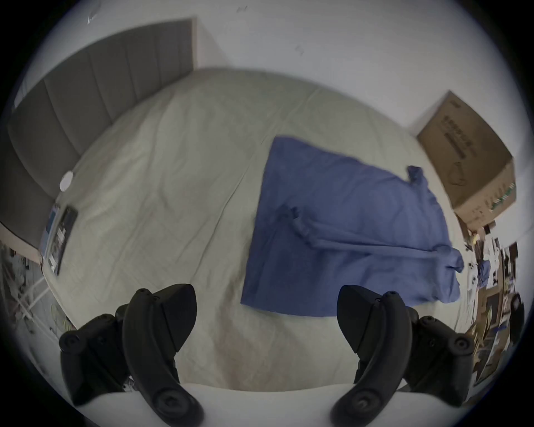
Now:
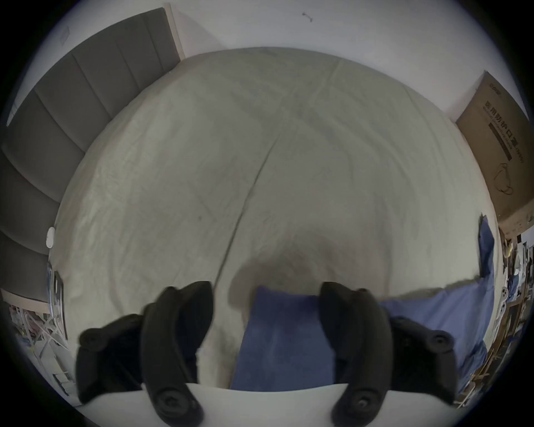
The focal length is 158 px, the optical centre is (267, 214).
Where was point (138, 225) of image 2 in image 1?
[193, 153]
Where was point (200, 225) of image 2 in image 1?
[236, 153]
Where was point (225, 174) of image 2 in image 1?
[248, 137]
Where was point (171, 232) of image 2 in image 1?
[219, 155]
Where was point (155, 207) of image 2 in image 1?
[206, 146]
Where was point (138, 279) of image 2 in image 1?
[191, 177]
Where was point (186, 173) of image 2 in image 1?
[225, 134]
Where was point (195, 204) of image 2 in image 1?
[233, 146]
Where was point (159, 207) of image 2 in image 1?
[209, 146]
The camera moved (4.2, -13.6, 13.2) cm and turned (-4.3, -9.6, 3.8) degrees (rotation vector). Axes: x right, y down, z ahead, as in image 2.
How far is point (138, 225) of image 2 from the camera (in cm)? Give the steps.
Match in image 1: (193, 153)
Lens distortion: too large to triangulate
Depth by eye ≈ 13.6 cm
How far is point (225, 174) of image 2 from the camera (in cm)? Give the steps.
Match in image 1: (248, 137)
Lens distortion: too large to triangulate
Depth by eye ≈ 15.2 cm
